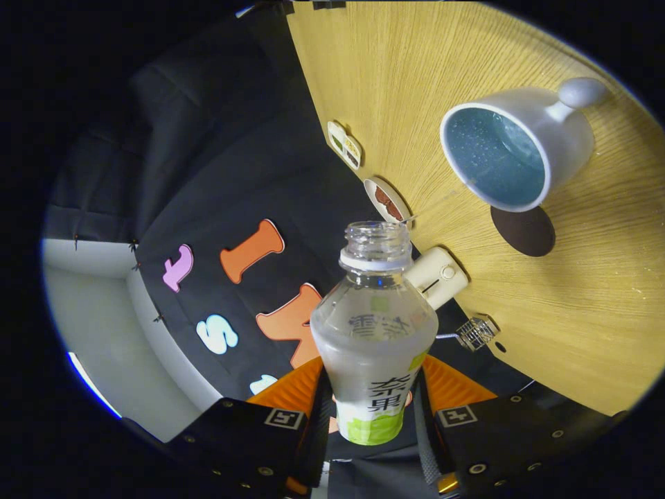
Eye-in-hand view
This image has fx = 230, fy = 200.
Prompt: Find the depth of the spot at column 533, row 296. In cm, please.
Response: About 24.8 centimeters

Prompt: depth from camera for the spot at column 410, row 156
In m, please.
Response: About 0.328 meters

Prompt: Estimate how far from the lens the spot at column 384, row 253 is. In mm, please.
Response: About 88 millimeters

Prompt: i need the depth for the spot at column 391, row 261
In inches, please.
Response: About 3.4 inches

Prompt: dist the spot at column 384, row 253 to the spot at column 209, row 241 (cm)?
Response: About 104.9 centimeters

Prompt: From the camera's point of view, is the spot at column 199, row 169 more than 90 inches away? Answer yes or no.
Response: No

